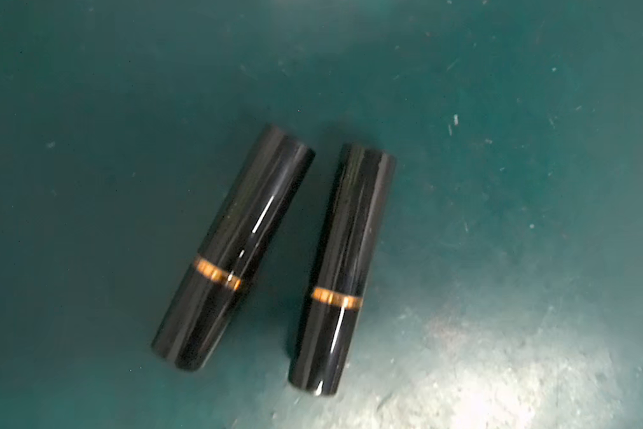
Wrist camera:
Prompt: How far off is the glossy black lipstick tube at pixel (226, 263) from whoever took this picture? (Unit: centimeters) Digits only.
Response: 13.6

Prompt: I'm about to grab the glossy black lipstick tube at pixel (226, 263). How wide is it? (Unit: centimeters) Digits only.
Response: 1.9

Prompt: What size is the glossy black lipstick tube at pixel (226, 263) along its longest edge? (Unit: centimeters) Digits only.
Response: 7.9

